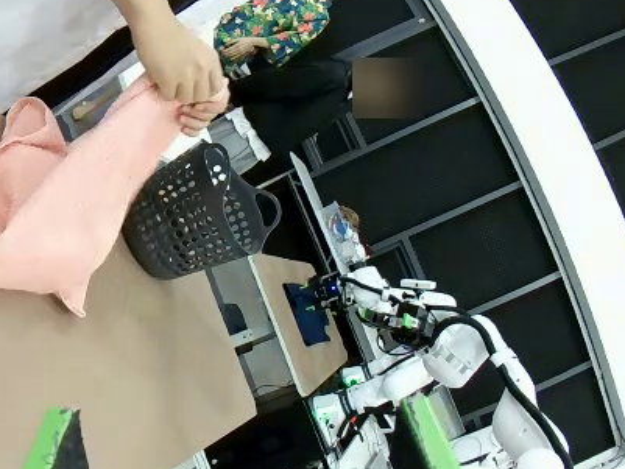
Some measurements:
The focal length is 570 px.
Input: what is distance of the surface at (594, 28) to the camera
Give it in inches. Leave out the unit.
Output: 169.4
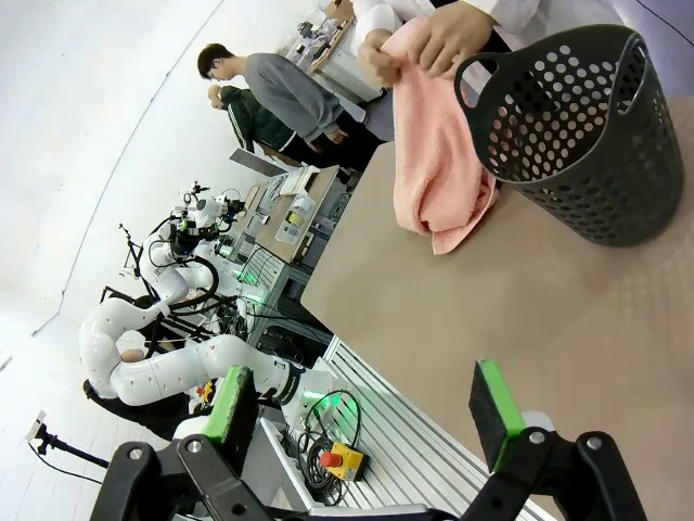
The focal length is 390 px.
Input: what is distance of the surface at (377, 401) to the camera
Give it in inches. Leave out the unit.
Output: 37.0
